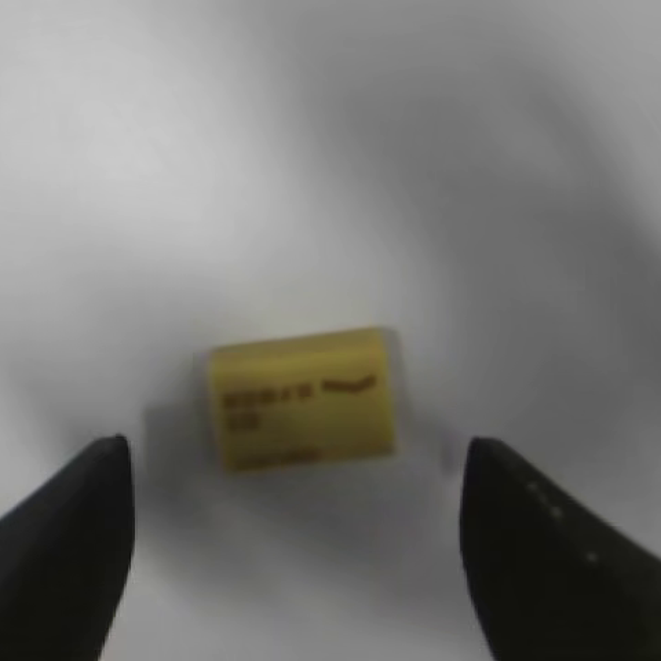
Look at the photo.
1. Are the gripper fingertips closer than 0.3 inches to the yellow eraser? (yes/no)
no
